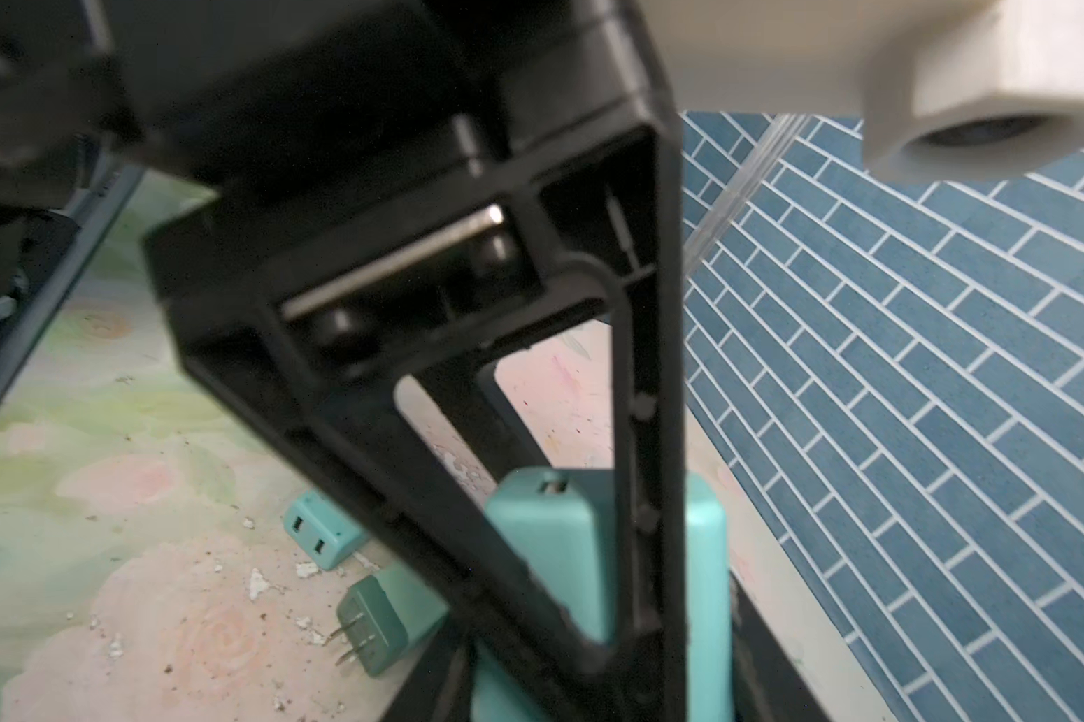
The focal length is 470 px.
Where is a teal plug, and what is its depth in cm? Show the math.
Location: (327, 533)
Edges: (294, 500), (349, 555)
Size in the image = √((349 − 294)² + (555 − 500)²) = 78 px
True size ≈ 4.3 cm
Depth = focal length × true size / size in the image = 470 × 4.3 / 78 = 25.9 cm
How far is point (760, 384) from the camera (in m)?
0.72
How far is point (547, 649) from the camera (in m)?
0.07
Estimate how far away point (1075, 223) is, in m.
0.50
